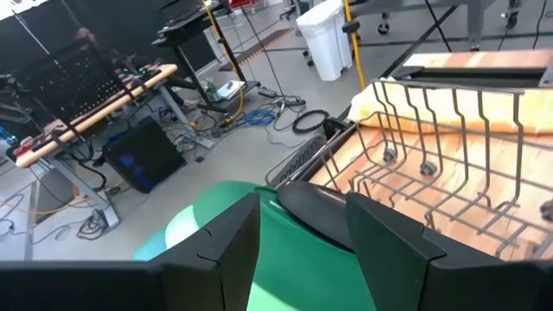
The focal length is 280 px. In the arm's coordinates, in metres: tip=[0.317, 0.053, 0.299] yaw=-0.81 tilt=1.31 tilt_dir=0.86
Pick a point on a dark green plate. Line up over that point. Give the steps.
Dark green plate: pixel (294, 258)
Spot straight below the gripper: below the picture
Offset right in the picture: about -0.035 m
Offset up in the picture: about 0.051 m
Picture right, in the arm's axes = (cos(yaw), sin(yaw)) = (cos(-0.81), sin(-0.81)) = (0.689, -0.724)
Picture up, in the arm's axes = (-sin(yaw), cos(yaw)) = (0.724, 0.689)
Move = offset right * picture right + offset up * picture up = -0.035 * (0.689, -0.724) + 0.051 * (0.724, 0.689) = (0.013, 0.060) m
New position = tip + move = (0.317, 0.053) + (0.013, 0.060) = (0.330, 0.113) m
Distance to move = sqrt(0.013^2 + 0.060^2) = 0.061 m
Already lined up (within 0.02 m)? 0.061 >= 0.02, so no
